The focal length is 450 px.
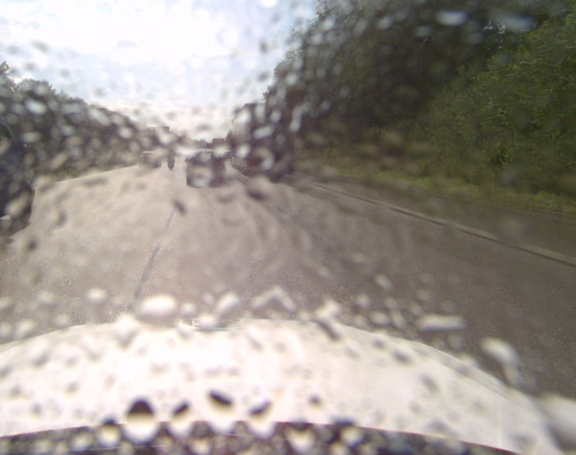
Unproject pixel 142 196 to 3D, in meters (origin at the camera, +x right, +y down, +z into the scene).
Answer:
(-4.95, -0.97, 14.72)

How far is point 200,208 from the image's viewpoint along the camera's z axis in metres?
11.5

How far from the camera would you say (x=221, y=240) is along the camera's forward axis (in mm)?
7742

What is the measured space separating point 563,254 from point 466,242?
3.99 ft

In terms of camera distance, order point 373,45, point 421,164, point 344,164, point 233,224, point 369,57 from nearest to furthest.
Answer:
point 233,224
point 421,164
point 373,45
point 369,57
point 344,164

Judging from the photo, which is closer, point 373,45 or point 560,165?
point 560,165

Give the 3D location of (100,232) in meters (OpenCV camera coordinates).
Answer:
(-3.56, 0.14, 8.18)

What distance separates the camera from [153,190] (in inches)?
673

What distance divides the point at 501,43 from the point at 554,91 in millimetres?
15031

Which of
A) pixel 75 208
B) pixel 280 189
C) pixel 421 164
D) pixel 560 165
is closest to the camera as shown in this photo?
pixel 75 208

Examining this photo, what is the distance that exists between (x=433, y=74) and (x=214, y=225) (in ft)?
99.7

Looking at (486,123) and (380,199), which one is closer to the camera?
(380,199)

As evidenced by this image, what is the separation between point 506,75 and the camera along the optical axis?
67.2 ft

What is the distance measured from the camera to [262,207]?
12098 mm

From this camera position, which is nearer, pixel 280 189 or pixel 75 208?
pixel 75 208

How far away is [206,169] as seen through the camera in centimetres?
1854

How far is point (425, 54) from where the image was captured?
2857 centimetres

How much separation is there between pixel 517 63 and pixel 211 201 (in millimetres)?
13308

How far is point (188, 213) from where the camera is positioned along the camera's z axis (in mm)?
10849

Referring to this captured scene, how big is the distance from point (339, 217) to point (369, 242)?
268 centimetres

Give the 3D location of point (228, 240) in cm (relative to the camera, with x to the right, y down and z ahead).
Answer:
(-107, 21, 792)

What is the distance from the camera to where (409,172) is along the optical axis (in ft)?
83.9

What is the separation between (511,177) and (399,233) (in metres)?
10.8
